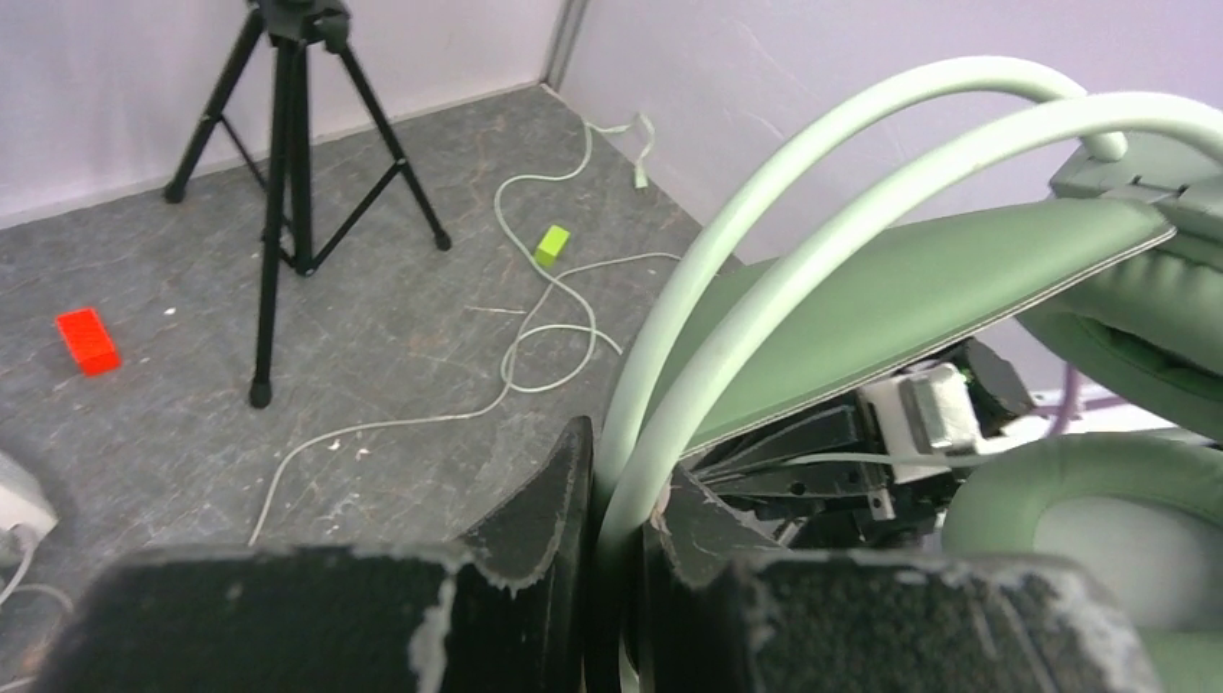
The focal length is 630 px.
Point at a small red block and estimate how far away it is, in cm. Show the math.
Location: (91, 347)
Edges: (74, 313), (103, 371)
Size in the image = √((103 − 74)² + (371 − 313)²) = 65 px
True size ≈ 5.4 cm
Distance from the camera = focal length × true size ÷ size in the image = 630 × 5.4 ÷ 65 = 52.3 cm
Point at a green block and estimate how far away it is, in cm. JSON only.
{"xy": [554, 241], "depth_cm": 77.1}
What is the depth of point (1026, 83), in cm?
11.2
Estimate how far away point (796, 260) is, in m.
0.09
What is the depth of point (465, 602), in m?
0.04
